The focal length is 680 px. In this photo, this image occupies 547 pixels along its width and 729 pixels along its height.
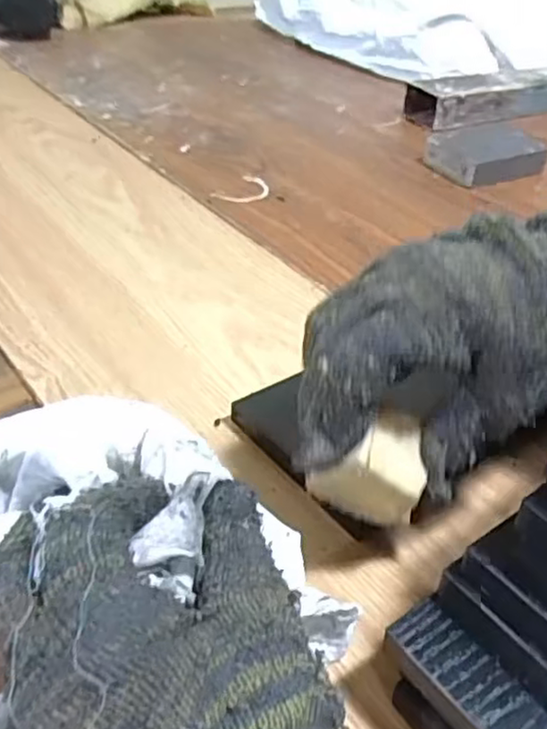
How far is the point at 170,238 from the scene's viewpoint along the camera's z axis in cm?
51.9

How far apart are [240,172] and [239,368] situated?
287 millimetres

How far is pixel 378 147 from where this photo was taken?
69.8 cm

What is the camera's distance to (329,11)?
3.127ft

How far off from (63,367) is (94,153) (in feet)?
1.069

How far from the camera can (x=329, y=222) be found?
0.563m

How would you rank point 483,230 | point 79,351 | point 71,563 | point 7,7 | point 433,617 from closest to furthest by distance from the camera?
point 71,563
point 433,617
point 483,230
point 79,351
point 7,7

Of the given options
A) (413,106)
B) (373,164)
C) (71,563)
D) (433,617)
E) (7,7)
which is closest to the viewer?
(71,563)

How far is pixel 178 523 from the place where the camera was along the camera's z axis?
0.215m

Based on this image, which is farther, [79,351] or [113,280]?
[113,280]

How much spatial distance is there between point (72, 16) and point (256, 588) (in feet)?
3.304

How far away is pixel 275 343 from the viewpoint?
1.365ft

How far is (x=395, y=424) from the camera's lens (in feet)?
0.847

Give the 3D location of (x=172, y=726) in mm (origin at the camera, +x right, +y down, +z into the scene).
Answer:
(-25, 93, 170)

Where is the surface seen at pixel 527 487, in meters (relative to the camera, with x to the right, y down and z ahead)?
(0.126, 0.061, 0.318)

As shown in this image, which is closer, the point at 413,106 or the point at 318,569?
the point at 318,569

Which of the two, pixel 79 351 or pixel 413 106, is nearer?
pixel 79 351

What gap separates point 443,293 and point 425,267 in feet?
0.043

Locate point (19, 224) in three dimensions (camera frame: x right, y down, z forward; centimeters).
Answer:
(-18.2, -9.9, 52.8)

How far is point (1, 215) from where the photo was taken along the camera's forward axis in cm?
54.0

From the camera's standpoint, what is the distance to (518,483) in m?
0.319

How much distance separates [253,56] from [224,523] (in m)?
0.866

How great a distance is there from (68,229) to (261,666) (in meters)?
0.413
